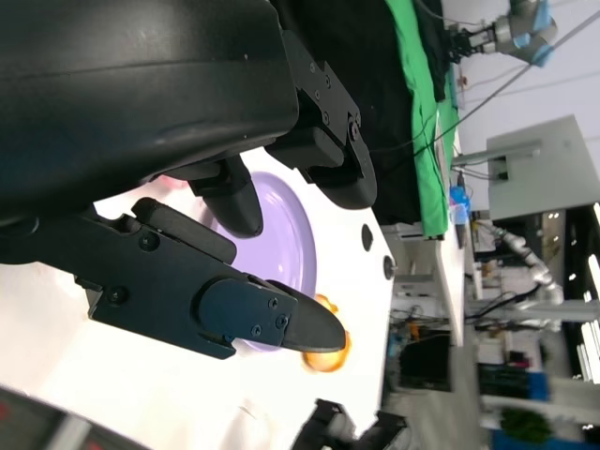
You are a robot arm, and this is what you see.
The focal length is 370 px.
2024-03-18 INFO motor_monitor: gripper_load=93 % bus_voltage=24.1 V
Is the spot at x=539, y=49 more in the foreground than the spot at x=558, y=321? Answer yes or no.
Yes.

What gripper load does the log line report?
93 %

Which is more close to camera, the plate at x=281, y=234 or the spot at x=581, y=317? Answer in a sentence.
That would be the plate at x=281, y=234.

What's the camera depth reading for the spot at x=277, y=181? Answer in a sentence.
It's 47.5 cm away.

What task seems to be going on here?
Robotic tabletop object handling

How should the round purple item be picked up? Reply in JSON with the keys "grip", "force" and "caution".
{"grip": "pinch the rim with one finger on each side of the edge", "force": "light to moderate", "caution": "keep it level in case something is resting on it"}

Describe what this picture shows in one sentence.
A black robot gripper is held over a white table with a round purple dish and an orange item on it, with a cluttered lab or workshop in the background.

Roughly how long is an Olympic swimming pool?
50 metres

